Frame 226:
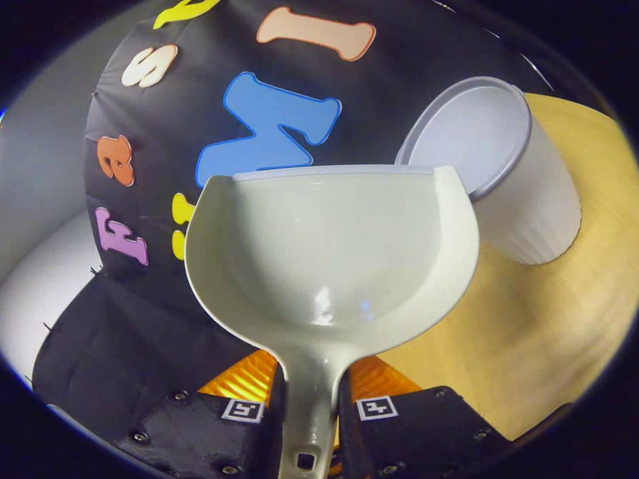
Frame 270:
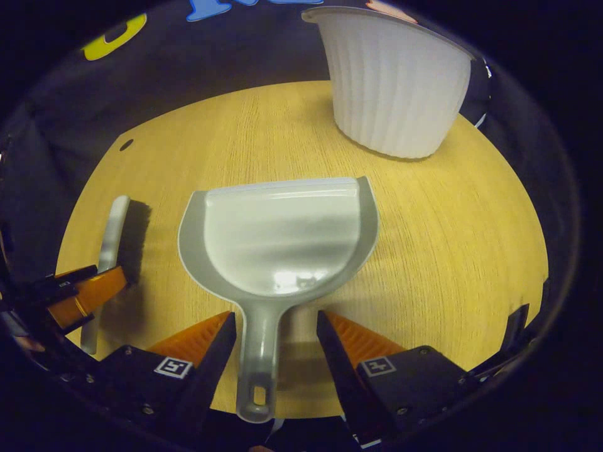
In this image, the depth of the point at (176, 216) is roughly 26 cm.
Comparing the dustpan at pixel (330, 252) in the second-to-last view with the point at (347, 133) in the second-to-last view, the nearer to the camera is the dustpan at pixel (330, 252) in the second-to-last view.
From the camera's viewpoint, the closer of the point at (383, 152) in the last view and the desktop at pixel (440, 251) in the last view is the desktop at pixel (440, 251) in the last view.
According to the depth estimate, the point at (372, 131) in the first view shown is 56 cm from the camera.
